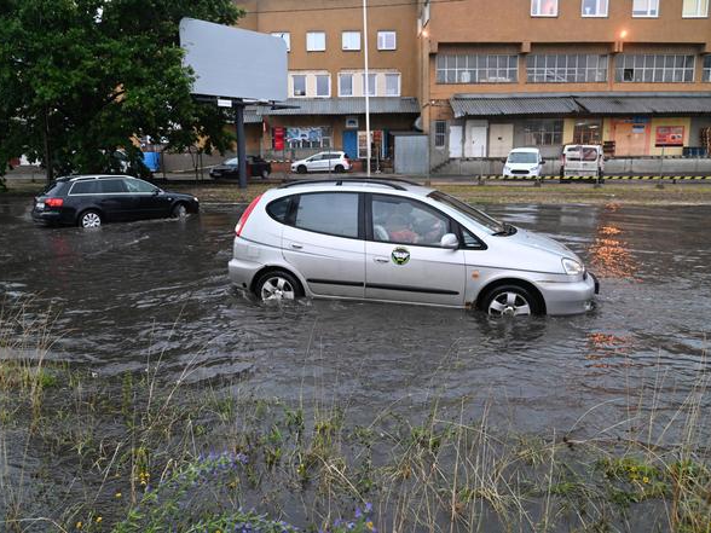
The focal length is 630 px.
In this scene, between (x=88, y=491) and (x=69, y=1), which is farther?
(x=69, y=1)

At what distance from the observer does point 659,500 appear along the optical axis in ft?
11.9

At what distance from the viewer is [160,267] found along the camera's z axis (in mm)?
11024

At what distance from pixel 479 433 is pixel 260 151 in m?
48.4

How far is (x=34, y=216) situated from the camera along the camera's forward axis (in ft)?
54.2

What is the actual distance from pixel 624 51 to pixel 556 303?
143ft

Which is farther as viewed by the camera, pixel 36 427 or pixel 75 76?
pixel 75 76

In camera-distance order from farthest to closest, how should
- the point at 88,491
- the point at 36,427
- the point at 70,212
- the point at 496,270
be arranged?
1. the point at 70,212
2. the point at 496,270
3. the point at 36,427
4. the point at 88,491

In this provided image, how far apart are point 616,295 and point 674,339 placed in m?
1.91

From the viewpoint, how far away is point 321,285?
25.7 feet

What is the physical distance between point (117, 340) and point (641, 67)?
46.9 m

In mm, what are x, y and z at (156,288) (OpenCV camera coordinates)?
(-2956, 324, 9388)

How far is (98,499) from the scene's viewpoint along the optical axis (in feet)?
11.8

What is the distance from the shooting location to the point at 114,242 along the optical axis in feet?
46.2

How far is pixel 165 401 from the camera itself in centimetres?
498

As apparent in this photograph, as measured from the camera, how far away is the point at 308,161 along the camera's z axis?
143ft

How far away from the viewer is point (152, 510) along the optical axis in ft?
10.2

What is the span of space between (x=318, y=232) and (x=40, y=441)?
4208mm

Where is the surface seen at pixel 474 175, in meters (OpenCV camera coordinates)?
(7.53, -5.74, 40.21)

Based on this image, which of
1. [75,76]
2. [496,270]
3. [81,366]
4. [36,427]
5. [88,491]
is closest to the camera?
[88,491]

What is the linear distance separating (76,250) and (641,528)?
12.1m

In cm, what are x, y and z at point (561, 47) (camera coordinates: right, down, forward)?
(1430, -1518, 4417)
